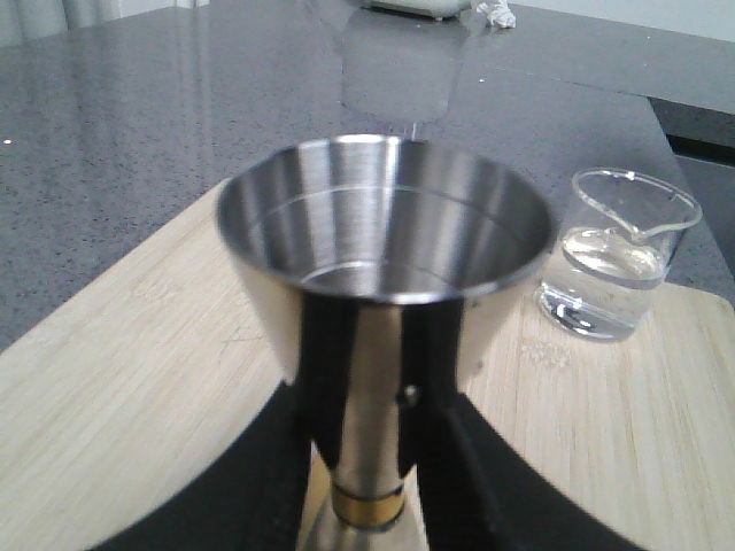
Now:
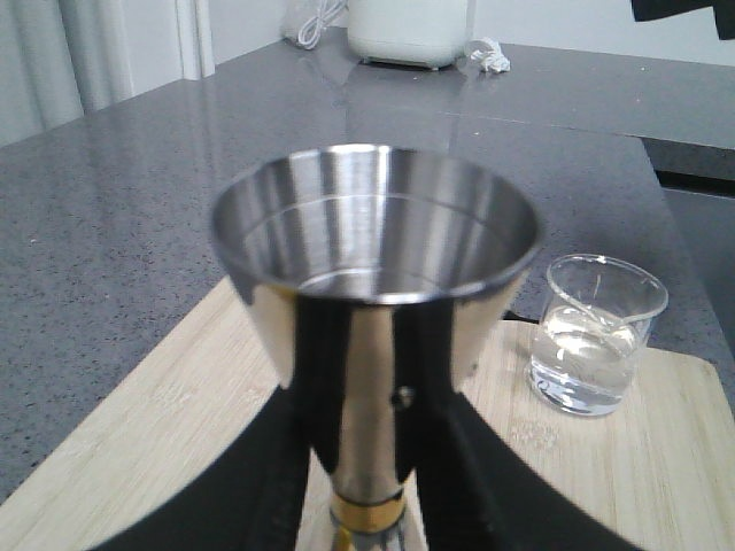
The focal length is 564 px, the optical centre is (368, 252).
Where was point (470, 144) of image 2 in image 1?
[474, 89]
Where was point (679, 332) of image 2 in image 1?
[689, 274]
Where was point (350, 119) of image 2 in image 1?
[349, 60]
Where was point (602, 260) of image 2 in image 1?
[630, 176]
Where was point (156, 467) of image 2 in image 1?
[136, 360]
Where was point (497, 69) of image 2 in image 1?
[503, 24]
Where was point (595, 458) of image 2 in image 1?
[610, 380]
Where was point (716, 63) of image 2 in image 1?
[720, 39]
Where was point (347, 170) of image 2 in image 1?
moved
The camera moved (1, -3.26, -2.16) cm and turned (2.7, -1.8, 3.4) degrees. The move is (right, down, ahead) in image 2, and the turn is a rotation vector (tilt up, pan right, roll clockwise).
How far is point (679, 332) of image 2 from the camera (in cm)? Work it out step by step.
Same point in image 1: (689, 274)
Lens distortion: small
With the camera's turn undone = (689, 274) rotated by (-2.7, 1.8, -3.4) degrees = (715, 281)
Shift in y = 281 − 332 = -51 px
Pixels from centre = 281 − 252 = 29 px
Depth = (focal length × move down − pixels from centre × move ahead) ÷ shift = (564 × (-3.26) − 29 × (-2.16)) ÷ (-51) = (-1838.64 − (-62.64)) ÷ (-51) = -1776 ÷ (-51) = 34.8 cm
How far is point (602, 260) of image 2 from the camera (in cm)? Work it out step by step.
Same point in image 1: (630, 176)
Lens distortion: small
With the camera's turn undone = (630, 176) rotated by (-2.7, 1.8, -3.4) degrees = (646, 186)
Shift in y = 186 − 260 = -74 px
Pixels from centre = 186 − 252 = -66 px
Depth = (focal length × move down − pixels from centre × move ahead) ÷ shift = (564 × (-3.26) − (-66) × (-2.16)) ÷ (-74) = (-1838.64 − 142.56) ÷ (-74) = -1981.2 ÷ (-74) = 26.8 cm
